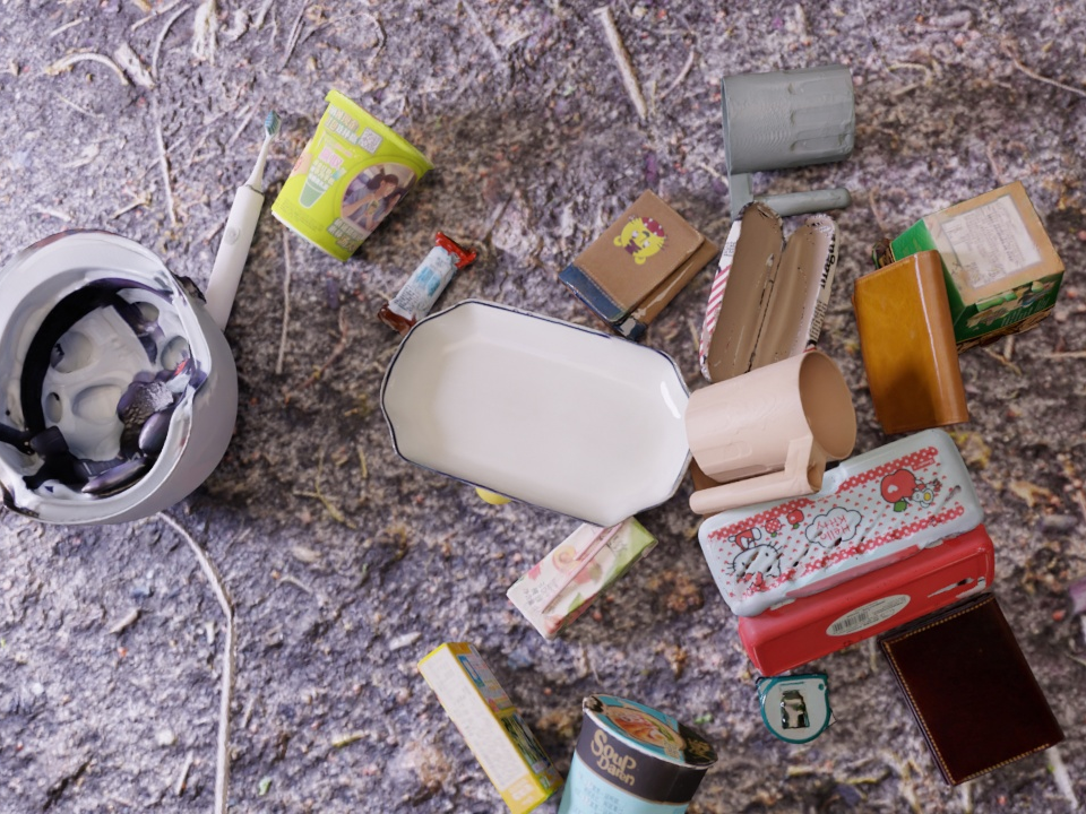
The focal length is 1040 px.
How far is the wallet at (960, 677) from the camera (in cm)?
79.2
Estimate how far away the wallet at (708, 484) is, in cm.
85.5
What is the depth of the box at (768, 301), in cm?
85.4
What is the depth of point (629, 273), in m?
0.89
